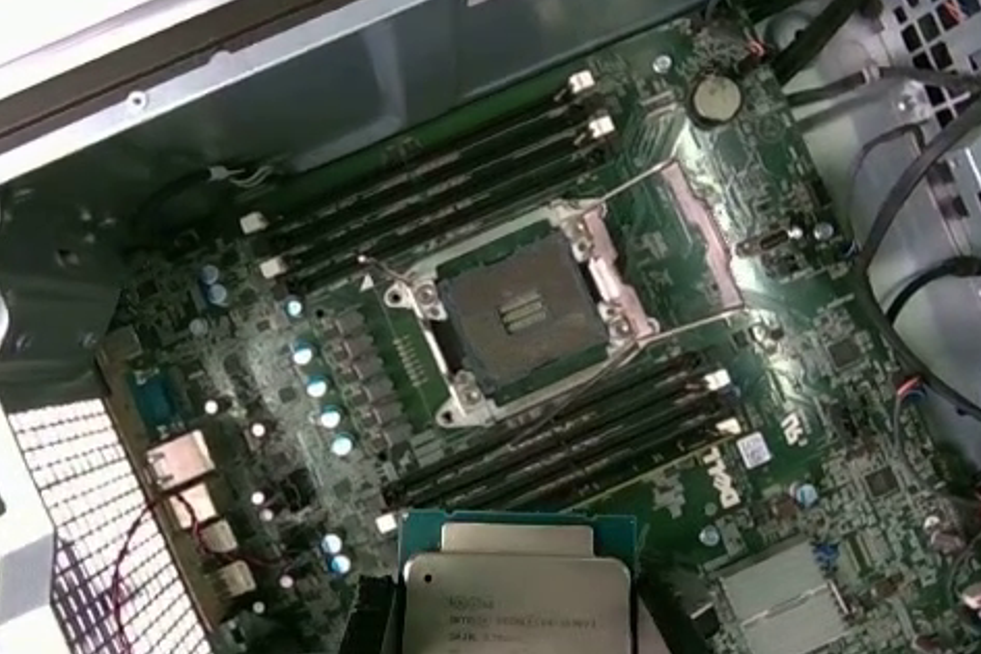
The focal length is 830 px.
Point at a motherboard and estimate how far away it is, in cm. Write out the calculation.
Location: (567, 297)
Edge pixels: (192, 573), (866, 322)
Size in pixels = sqrt((866 - 192)^2 + (573 - 322)^2) = 719 px
True size ≈ 30.1 cm
Distance from the camera = focal length * true size / size in pixels = 830 * 30.1 / 719 = 34.7 cm
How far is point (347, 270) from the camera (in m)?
0.35
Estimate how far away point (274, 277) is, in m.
0.34
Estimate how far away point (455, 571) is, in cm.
14.9
